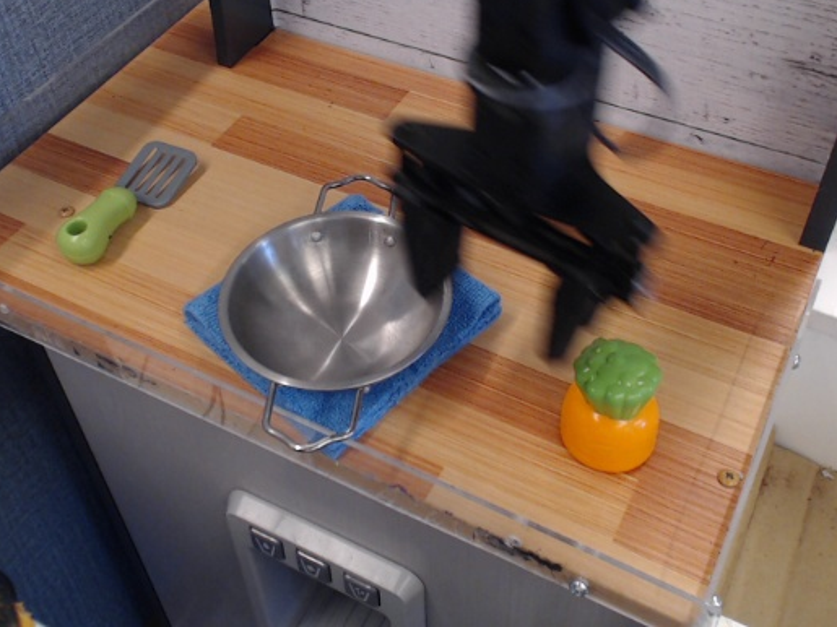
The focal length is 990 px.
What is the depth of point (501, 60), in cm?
30.4
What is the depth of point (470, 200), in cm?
36.0
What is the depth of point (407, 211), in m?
0.363
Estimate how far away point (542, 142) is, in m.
0.313
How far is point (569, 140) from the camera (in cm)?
33.2
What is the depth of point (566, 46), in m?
0.297
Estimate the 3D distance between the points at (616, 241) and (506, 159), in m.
0.047
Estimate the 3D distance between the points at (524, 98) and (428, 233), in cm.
8.4
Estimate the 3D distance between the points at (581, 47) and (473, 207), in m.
0.082
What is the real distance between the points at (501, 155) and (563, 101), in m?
0.032
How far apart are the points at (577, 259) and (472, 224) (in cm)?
4.6
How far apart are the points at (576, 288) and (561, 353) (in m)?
0.035
